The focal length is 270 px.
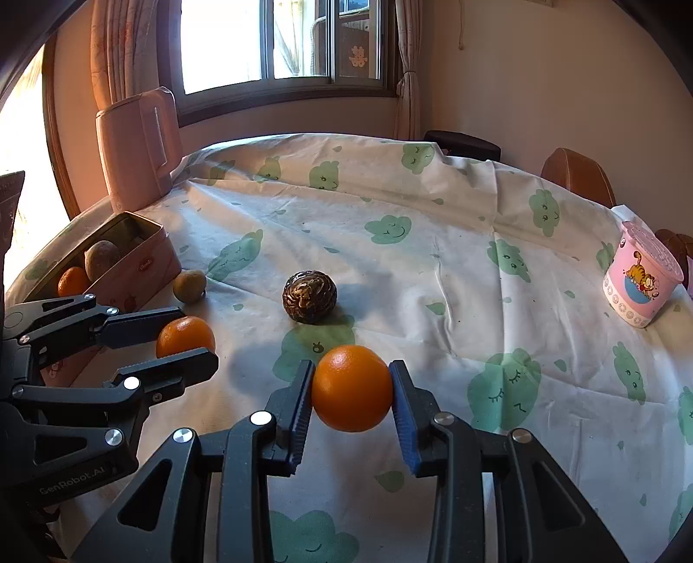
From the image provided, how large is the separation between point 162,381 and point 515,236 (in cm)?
33.4

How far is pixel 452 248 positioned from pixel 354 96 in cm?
181.8

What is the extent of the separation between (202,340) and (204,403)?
4.1cm

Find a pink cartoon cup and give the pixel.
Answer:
(641, 279)

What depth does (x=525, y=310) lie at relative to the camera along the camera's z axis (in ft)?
0.577

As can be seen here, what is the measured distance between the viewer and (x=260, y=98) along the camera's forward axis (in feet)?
3.353

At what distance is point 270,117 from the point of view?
1.133 metres

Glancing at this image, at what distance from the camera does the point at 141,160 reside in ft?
1.001

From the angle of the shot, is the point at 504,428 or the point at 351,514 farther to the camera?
the point at 504,428

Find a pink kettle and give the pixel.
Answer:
(139, 143)

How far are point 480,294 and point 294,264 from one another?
5.92 inches

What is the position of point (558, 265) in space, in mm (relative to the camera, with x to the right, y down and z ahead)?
(228, -36, 223)

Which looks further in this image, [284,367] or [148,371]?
[284,367]

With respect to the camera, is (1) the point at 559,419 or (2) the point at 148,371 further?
(1) the point at 559,419

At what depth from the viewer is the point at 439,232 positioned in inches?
10.16

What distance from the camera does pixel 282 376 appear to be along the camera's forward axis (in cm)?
14.5

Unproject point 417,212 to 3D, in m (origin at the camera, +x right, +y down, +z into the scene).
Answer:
(0.077, -0.097, 0.285)

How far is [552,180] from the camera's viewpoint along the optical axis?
1.018 metres

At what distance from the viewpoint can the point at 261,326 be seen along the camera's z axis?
0.171 metres
